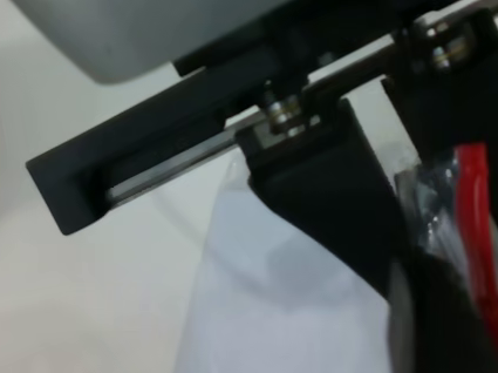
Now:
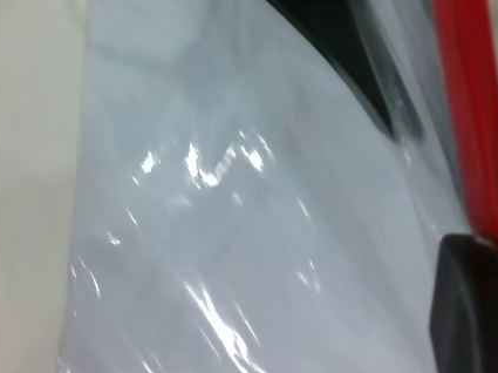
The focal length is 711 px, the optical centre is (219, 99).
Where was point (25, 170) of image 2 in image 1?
[101, 342]
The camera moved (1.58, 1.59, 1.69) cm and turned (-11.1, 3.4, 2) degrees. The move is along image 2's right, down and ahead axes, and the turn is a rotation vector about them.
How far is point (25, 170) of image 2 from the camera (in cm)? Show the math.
In image 1: (101, 342)
Lens distortion: small
Corrected for the turn = (101, 342) rotated by (11.1, -3.4, -2) degrees = (69, 202)
Shift in x = 69 - 25 = 44 px
Pixels from centre = 69 - 219 = -150 px
Depth = (focal length * move right - pixels from centre * move ahead) / shift = (711 * 1.58 - (-150) * 1.69) / 44 = (1123.38 - (-253.5)) / 44 = 1376.88 / 44 = 31.3 cm
